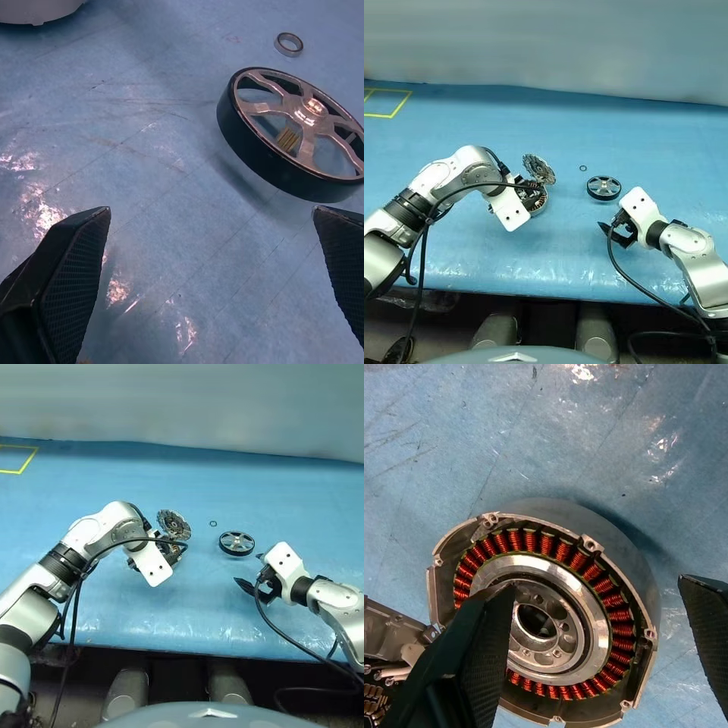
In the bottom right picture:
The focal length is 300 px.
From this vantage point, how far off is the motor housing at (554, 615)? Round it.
12 cm
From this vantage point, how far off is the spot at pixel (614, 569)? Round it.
10 cm
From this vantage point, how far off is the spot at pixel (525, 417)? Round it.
12 cm
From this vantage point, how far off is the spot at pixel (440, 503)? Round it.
15 cm
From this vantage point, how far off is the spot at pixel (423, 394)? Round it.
13 cm
